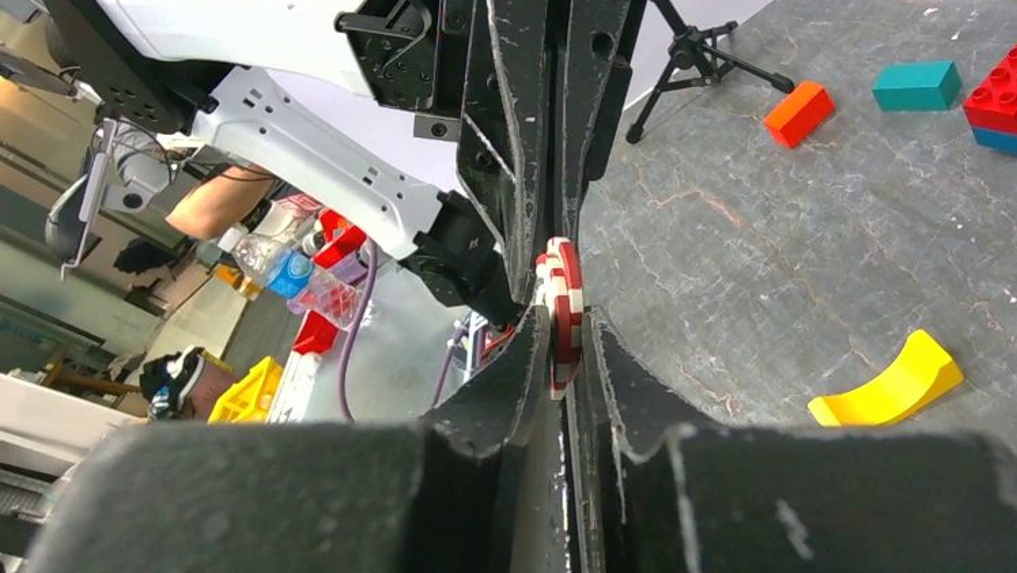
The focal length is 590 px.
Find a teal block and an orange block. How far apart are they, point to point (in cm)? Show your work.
Teal block: at (918, 86), depth ≈ 42.0 cm
Orange block: at (806, 106), depth ≈ 48.8 cm
Difference in the image plane ≈ 5.4 cm
Depth difference = 48.8 − 42.0 = 6.8 cm
Distance = √(difference in the image plane² + depth difference²) = √(5.4² + 6.8²) = 8.7 cm
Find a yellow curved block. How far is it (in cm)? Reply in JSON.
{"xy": [922, 374], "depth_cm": 31.5}
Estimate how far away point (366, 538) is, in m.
0.030
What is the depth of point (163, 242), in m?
3.940
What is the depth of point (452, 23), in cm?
20.0
